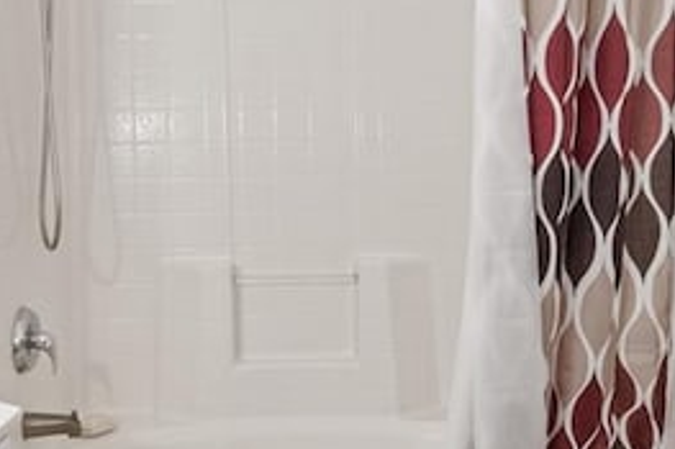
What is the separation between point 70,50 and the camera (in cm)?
234

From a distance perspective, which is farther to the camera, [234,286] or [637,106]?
[234,286]

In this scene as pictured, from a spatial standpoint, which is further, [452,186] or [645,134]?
[452,186]

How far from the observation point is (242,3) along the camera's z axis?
7.83 feet

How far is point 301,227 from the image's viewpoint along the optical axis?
241cm

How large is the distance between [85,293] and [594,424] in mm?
1381

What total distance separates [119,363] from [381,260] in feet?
2.52

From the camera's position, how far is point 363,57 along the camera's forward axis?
242 cm

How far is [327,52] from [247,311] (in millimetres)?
746

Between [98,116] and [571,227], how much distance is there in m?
1.35

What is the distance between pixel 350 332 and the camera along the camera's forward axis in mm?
2413

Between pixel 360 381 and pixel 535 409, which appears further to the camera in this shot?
pixel 360 381

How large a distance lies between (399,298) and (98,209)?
33.8 inches

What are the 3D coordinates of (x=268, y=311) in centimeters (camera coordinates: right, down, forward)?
(-19, 24, 239)

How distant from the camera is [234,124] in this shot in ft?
7.83

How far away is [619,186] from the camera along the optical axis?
1576mm

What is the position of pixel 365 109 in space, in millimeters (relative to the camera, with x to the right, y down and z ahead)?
(73, -319, 2420)

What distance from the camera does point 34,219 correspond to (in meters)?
2.08

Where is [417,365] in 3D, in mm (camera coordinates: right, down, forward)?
(211, 383, 2412)

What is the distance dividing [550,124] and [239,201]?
1.08 m

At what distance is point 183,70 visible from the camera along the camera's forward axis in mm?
2376
